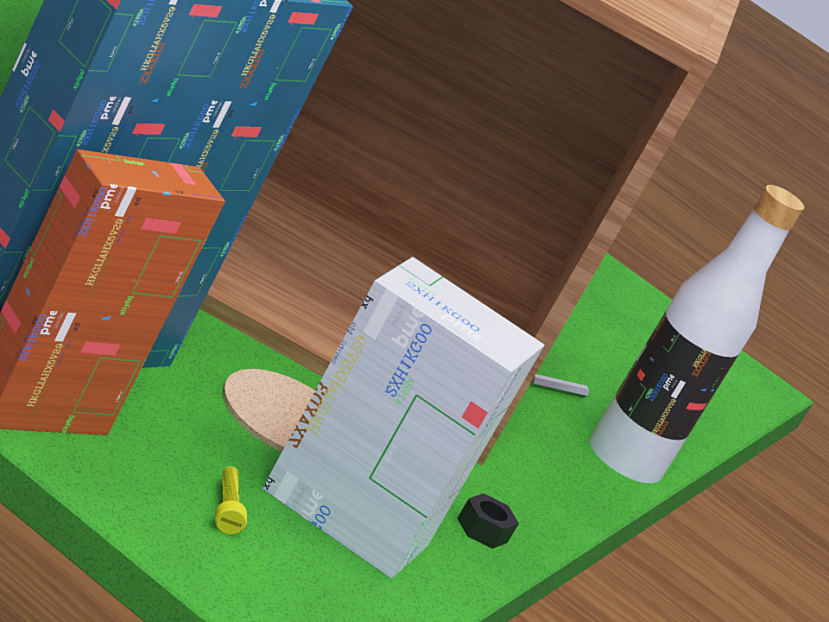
[request] Can you measure the bottle located at (692, 347) to the bolt located at (230, 505)?
[reply] approx 0.42 m
[request] Find the depth of the box located at (401, 415).
[reply] Around 1.54 m.
[request] Does the bolt located at (230, 505) or the bottle located at (692, 347) sit farther from the camera?
[reply] The bottle.
[request] How far is point (660, 375) from me, looking through this camera?
[reply] Close to 1.81 m.
[request] Which is closer to the camera if you compare point (316, 53) and point (806, 219)?
[reply] Point (316, 53) is the nearer one.
